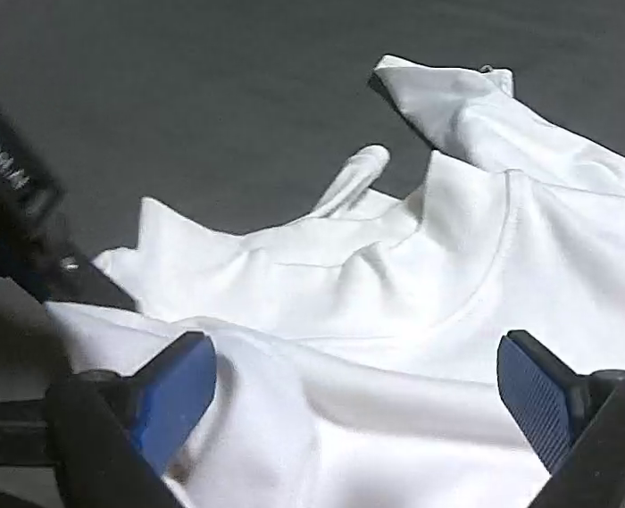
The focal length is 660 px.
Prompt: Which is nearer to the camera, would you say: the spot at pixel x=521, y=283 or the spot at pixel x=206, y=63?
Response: When the spot at pixel x=521, y=283 and the spot at pixel x=206, y=63 are compared by distance to the camera, the closer is the spot at pixel x=521, y=283.

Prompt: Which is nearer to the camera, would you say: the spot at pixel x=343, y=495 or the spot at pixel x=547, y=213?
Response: When the spot at pixel x=343, y=495 and the spot at pixel x=547, y=213 are compared by distance to the camera, the closer is the spot at pixel x=343, y=495.

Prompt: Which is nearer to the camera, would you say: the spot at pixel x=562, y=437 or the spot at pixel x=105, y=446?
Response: When the spot at pixel x=562, y=437 and the spot at pixel x=105, y=446 are compared by distance to the camera, the closer is the spot at pixel x=105, y=446.

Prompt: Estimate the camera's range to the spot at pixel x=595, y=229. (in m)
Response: Seen from the camera, the spot at pixel x=595, y=229 lies at a depth of 0.293 meters.

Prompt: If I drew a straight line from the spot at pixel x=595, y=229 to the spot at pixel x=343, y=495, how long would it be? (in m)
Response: The distance separating the spot at pixel x=595, y=229 and the spot at pixel x=343, y=495 is roughly 0.173 meters.

